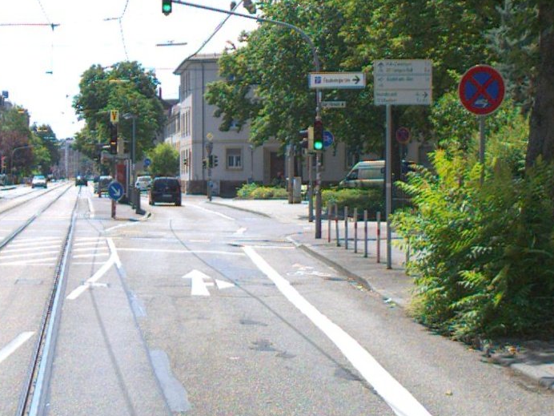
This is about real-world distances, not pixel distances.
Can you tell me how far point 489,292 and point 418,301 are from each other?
331 cm

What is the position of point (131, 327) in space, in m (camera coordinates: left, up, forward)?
(1.51, -1.19, 13.45)

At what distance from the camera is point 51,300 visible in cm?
1579

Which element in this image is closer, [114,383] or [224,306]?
[114,383]

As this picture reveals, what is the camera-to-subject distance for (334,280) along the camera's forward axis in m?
21.7

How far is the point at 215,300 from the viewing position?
668 inches

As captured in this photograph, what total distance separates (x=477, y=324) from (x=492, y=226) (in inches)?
47.9

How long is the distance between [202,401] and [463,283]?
246 inches

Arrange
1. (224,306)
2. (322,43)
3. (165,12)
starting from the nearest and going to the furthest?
(224,306) → (165,12) → (322,43)

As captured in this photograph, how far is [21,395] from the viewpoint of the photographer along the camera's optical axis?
29.6ft

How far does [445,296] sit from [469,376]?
12.5ft

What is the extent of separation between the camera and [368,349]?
40.6ft

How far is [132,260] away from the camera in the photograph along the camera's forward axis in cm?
2446

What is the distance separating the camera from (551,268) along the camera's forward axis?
13593 millimetres

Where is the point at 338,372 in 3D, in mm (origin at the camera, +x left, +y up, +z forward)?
(-492, -1268, 10583)

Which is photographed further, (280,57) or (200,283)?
(280,57)

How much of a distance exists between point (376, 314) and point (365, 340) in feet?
9.49

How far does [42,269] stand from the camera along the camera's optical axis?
20.7 m

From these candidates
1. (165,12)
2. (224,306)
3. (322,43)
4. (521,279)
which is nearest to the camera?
(521,279)

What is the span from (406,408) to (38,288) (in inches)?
371

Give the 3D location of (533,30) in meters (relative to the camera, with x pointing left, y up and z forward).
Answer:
(-2.91, 1.92, 14.93)

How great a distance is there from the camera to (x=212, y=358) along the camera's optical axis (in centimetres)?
1122

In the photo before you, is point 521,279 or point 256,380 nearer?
point 256,380
